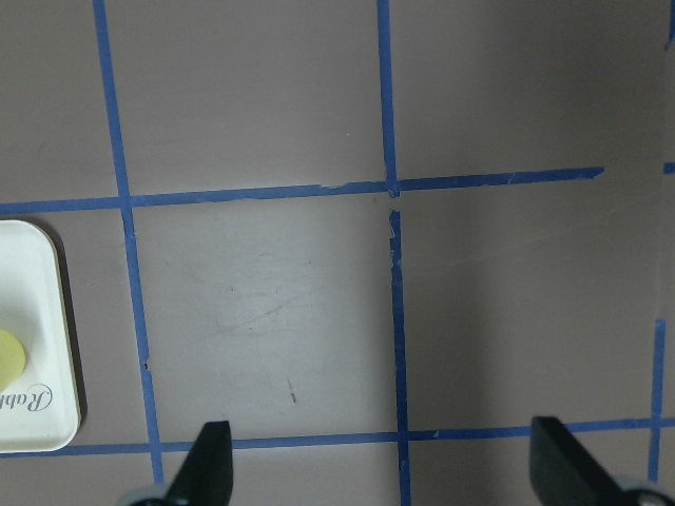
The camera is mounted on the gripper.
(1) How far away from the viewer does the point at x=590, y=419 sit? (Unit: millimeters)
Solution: 467
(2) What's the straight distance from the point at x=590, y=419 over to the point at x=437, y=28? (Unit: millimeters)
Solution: 385
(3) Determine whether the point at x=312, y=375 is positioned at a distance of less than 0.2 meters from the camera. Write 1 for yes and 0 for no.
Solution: 0
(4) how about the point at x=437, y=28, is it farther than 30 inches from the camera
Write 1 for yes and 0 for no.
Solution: 0
